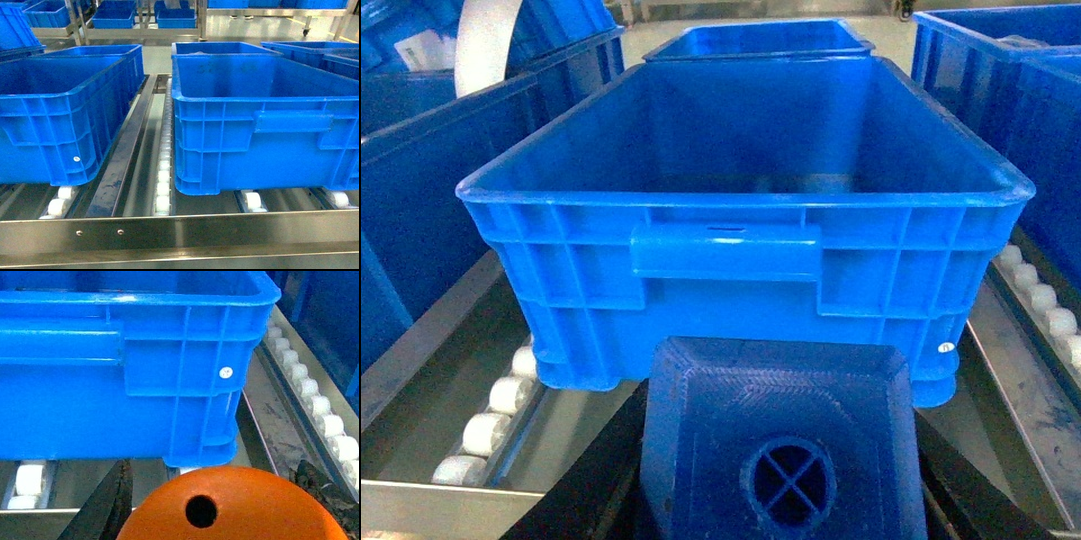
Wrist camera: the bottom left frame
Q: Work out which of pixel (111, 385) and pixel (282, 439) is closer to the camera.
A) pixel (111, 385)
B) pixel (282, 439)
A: A
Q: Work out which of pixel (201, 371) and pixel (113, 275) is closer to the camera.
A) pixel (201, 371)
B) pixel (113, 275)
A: A
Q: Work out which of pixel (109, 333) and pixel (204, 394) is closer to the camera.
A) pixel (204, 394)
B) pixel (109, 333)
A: B
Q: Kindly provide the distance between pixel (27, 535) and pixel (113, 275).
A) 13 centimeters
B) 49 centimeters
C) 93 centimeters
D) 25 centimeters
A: B
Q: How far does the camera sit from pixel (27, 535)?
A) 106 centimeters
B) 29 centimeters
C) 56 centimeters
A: B
